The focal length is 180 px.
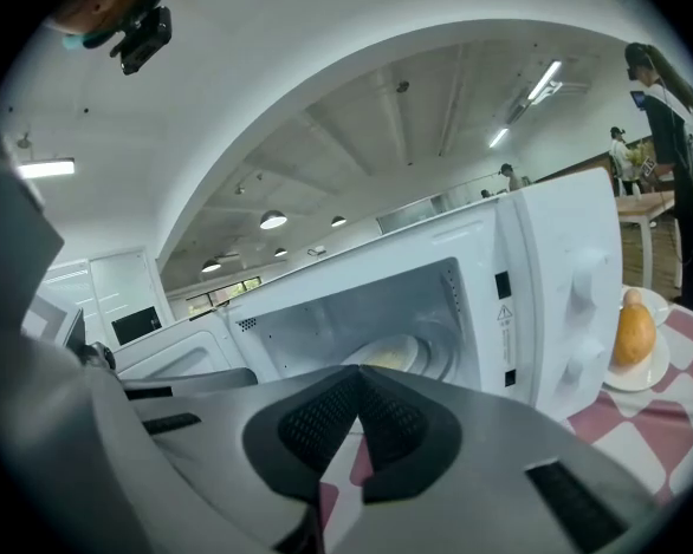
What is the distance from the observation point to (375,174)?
4.17 meters

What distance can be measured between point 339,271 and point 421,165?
4933 mm

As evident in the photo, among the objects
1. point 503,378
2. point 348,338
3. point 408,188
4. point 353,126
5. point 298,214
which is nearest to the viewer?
point 503,378

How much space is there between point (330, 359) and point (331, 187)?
4.48 m

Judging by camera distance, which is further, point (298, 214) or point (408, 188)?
point (298, 214)

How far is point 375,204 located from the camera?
438.2 cm

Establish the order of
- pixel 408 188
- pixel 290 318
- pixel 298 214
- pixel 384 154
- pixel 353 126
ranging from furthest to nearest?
pixel 298 214, pixel 408 188, pixel 384 154, pixel 353 126, pixel 290 318

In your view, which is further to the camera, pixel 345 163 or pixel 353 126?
pixel 345 163

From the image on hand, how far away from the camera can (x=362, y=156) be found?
3.25 meters

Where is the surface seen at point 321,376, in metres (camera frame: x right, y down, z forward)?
(-0.014, 0.051, 0.085)

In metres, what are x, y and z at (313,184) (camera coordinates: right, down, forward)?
(-0.741, -2.056, 3.691)

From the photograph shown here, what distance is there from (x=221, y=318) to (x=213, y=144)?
5.744ft

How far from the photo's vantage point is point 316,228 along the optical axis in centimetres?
502.5

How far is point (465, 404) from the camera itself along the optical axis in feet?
0.17

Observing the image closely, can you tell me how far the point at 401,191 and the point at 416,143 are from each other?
1.25 m

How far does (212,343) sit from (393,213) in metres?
4.72

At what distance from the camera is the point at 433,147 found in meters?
3.27

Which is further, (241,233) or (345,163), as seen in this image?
(241,233)

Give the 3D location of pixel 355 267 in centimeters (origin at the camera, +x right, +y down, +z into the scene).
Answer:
(0.7, -0.8, 14.8)

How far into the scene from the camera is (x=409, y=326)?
0.38 metres

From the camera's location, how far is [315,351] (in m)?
0.38

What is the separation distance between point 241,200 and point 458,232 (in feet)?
13.30

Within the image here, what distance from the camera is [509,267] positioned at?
4.10 inches
